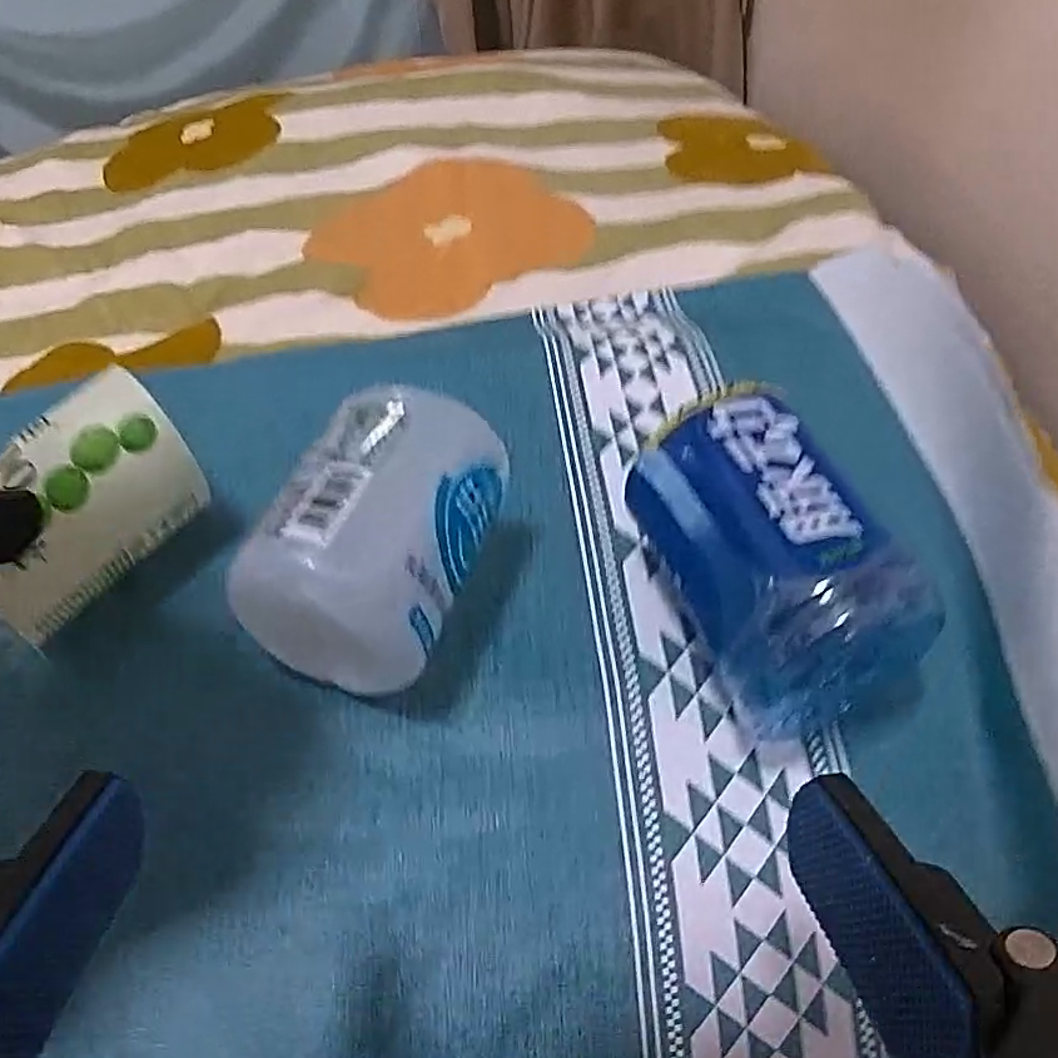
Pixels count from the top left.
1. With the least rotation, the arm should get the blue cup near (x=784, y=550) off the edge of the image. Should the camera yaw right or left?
Left
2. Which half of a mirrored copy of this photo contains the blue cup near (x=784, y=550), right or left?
Left
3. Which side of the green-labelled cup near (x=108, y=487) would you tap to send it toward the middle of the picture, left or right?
Left
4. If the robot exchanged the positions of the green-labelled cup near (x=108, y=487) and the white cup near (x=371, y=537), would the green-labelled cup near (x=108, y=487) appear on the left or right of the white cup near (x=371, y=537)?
Right
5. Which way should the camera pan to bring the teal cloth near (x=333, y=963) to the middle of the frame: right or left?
Left
